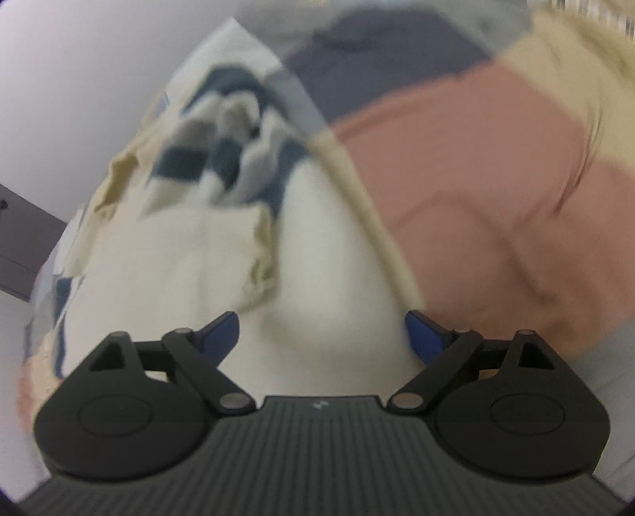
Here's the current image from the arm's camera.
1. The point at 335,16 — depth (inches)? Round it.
Looking through the camera, the point at 335,16 is about 11 in away.
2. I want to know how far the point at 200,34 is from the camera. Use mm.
The point at 200,34 appears at a camera distance of 748 mm.
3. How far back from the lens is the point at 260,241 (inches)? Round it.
The depth of the point at 260,241 is 7 in.
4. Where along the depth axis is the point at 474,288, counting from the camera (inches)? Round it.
The distance between the lens and the point at 474,288 is 5 in.
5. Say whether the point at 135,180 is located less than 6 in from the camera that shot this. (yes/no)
No
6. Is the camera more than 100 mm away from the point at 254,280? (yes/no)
Yes
